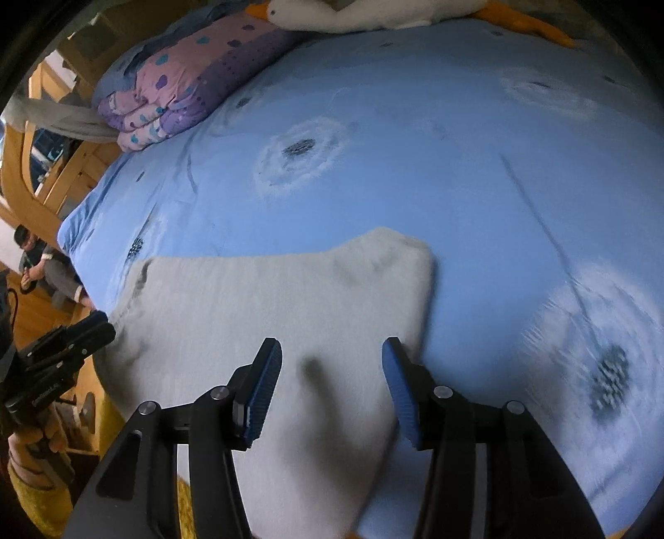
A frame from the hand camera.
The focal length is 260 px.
Please report the distance between the lens and pixel x=510, y=95. (Unit: centimetres)
20.5 cm
Please report the distance between the lens and pixel x=301, y=92. (Unit: centimetres)
36.4 cm
Please report the distance between the lens and pixel x=184, y=378. (Unit: centimetres)
16.8 cm
Please report the distance between the lens and pixel x=280, y=77. (Unit: centimetres)
45.9 cm
Please report the distance between the lens and pixel x=306, y=442. (Unit: centimetres)
12.7 cm
Please report the distance between the lens and pixel x=240, y=103. (Unit: centimetres)
45.1 cm
How much distance separates the camera from pixel x=475, y=200, in centimetres?
17.1 cm
what's the real distance pixel x=184, y=378 to pixel x=240, y=103
(Unit: centimetres)
55.7 cm
